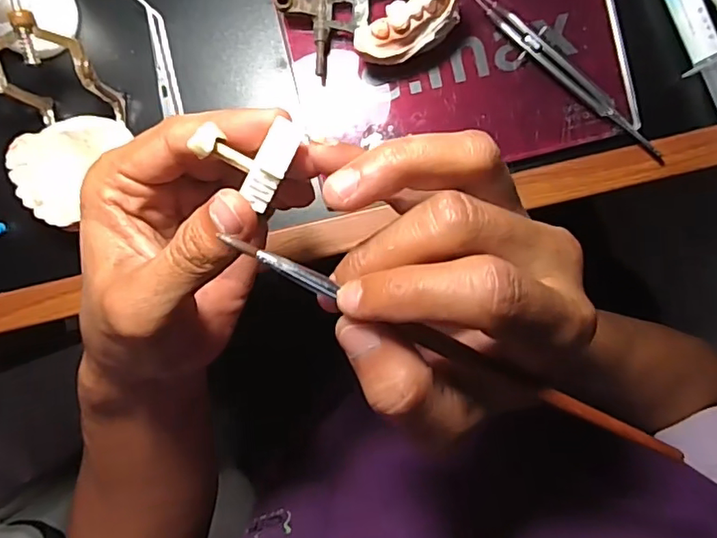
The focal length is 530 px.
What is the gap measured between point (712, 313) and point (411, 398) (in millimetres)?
1365

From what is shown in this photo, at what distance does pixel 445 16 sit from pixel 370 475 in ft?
0.98

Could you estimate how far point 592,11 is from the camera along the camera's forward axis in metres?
0.32

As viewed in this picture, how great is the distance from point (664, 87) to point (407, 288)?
28.5 cm

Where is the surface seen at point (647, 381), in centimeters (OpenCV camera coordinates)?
(16.6, 6.4, 30.0)

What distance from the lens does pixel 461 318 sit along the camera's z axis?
0.15 metres

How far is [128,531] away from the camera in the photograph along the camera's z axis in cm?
33.2

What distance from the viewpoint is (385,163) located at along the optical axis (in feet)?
0.52

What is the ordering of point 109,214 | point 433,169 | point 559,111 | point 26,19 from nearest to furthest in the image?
point 433,169, point 109,214, point 26,19, point 559,111

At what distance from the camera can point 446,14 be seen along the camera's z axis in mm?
290

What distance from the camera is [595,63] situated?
323 mm

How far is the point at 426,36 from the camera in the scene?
0.30m

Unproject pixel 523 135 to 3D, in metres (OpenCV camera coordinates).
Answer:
(0.101, -0.081, 0.323)

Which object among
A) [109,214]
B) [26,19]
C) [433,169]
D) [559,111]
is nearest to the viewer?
[433,169]

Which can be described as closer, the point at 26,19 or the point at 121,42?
the point at 26,19

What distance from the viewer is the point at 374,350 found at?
17.0 centimetres

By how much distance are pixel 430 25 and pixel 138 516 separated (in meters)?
0.33

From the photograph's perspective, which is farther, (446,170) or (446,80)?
(446,80)

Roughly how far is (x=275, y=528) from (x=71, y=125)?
27.8 cm

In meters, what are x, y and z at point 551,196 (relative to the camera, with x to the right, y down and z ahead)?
(0.119, -0.045, 0.327)

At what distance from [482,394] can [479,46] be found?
23.0 cm

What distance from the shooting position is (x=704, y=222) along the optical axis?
1224 millimetres

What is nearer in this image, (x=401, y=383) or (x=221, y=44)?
(x=401, y=383)
